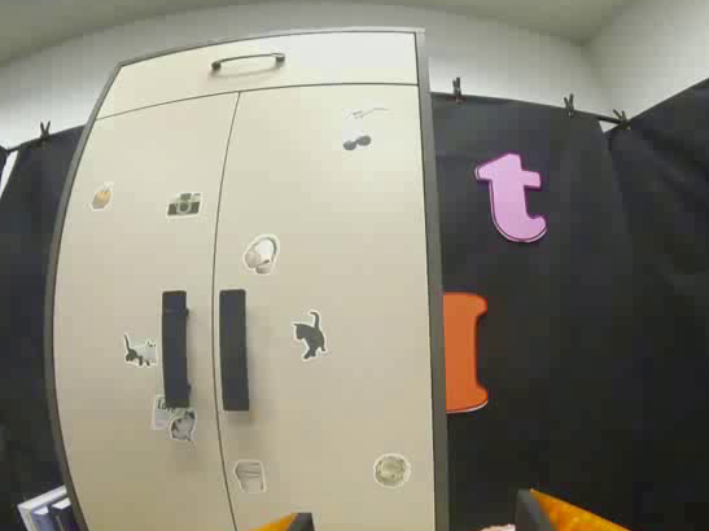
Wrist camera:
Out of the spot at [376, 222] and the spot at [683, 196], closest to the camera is the spot at [376, 222].
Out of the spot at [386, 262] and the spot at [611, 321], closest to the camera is the spot at [386, 262].
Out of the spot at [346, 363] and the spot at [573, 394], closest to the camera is the spot at [346, 363].
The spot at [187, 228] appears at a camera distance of 53.2 centimeters.
